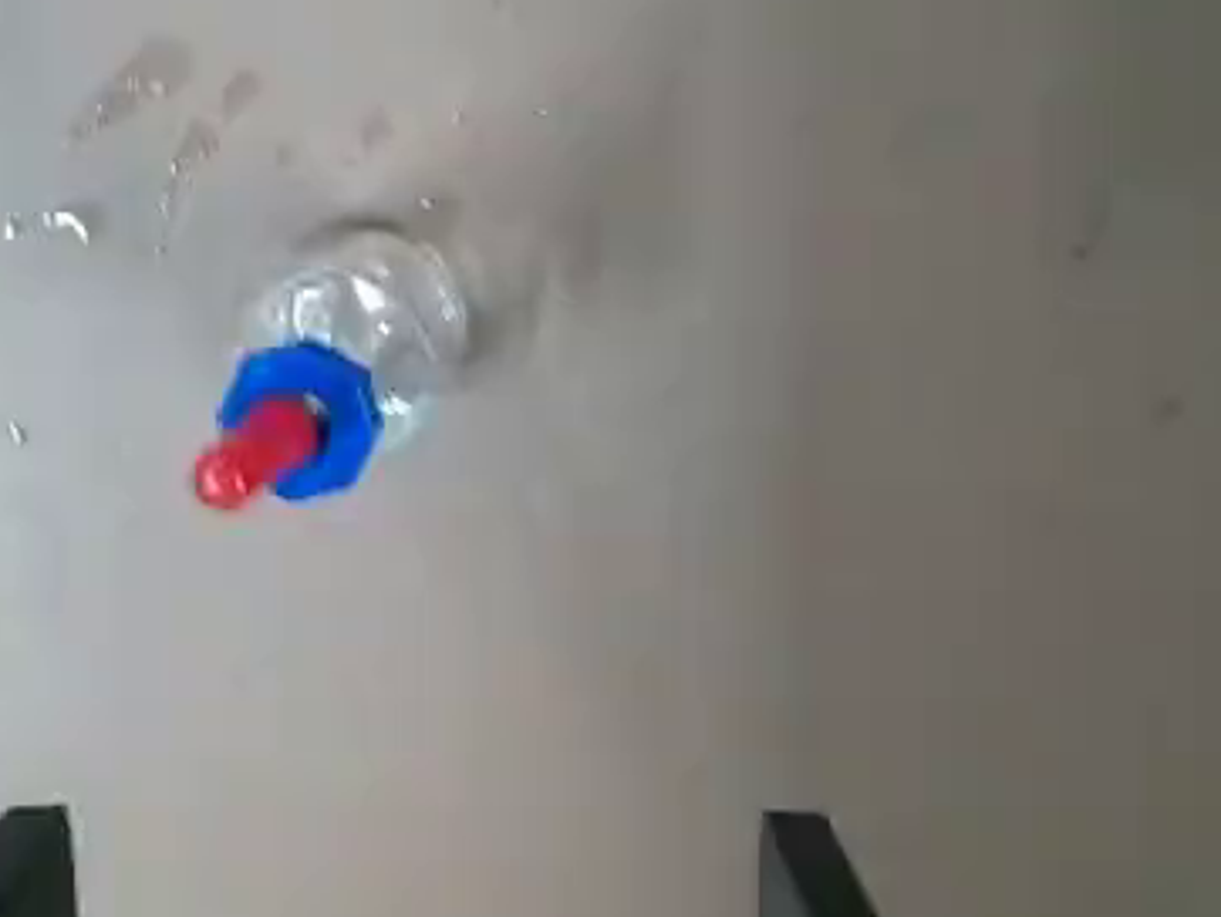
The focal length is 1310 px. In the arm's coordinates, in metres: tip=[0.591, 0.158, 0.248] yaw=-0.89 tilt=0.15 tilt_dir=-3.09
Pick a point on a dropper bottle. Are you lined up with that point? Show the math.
Dropper bottle: at (318, 379)
Going straight down, the gripper lands at: (540, 375)
Gap right in the picture ~ -0.042 m
Gap up in the picture ~ 0.023 m
Picture right, in the arm's axes = (cos(yaw), sin(yaw)) = (cos(-0.89), sin(-0.89)) = (0.629, -0.777)
Picture up, in the arm's axes = (-sin(yaw), cos(yaw)) = (0.777, 0.629)
Move = gap right * picture right + gap up * picture up = -0.042 * (0.629, -0.777) + 0.023 * (0.777, 0.629) = (-0.009, 0.047) m
Target = tip + move = (0.591, 0.158) + (-0.009, 0.047) = (0.582, 0.205) m
Distance to move = sqrt((-0.009)**2 + 0.047**2) = 0.048 m
Lined up (within 0.02 m)? 0.048 >= 0.02, so no
